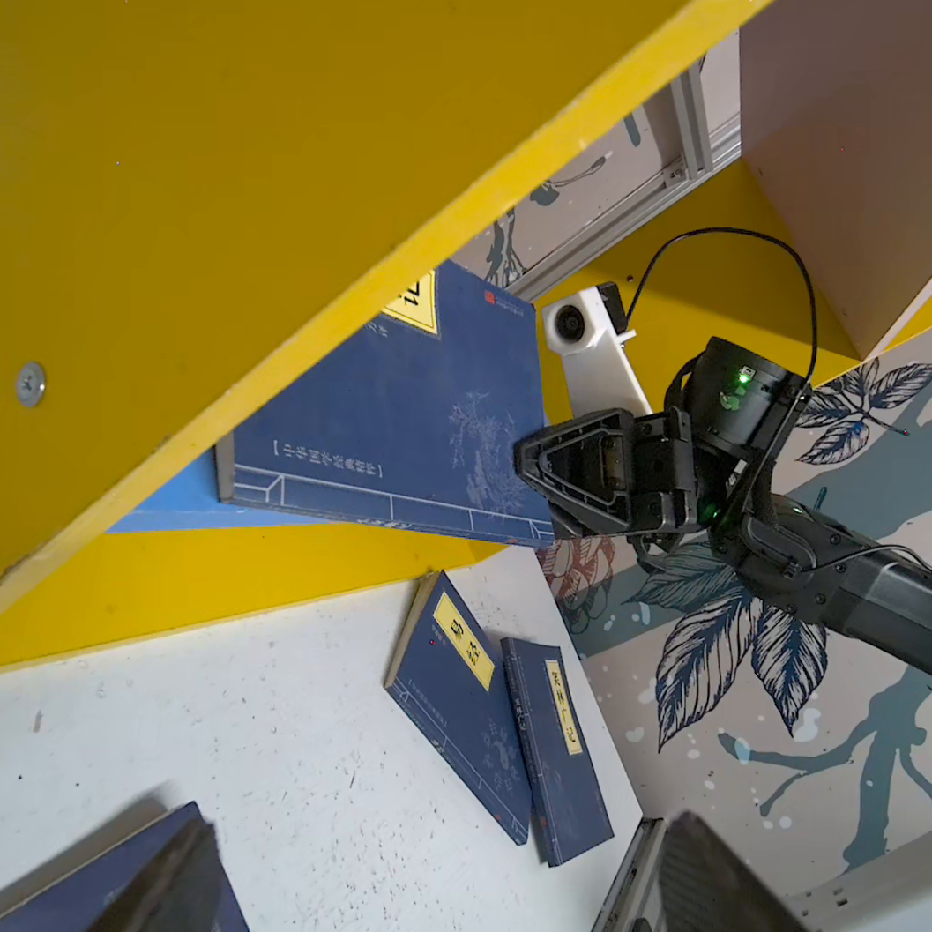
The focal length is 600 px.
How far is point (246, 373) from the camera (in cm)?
11.8
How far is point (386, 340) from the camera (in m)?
0.258
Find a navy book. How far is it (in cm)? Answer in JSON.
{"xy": [444, 682], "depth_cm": 49.0}
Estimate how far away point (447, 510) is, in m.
0.274
